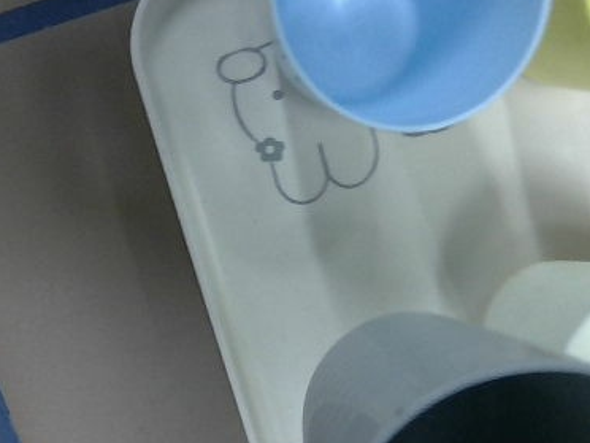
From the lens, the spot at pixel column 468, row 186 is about 29.7 cm away.
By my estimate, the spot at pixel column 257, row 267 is 28.8 cm from the camera.
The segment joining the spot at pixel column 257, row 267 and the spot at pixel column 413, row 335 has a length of 10.3 cm.
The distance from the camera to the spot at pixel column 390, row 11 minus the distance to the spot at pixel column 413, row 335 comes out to 8.5 cm.
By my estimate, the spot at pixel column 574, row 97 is 29.9 cm from the camera.
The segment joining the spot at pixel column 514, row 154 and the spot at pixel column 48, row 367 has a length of 20.2 cm.
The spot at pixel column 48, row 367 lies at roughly 28.2 cm from the camera.
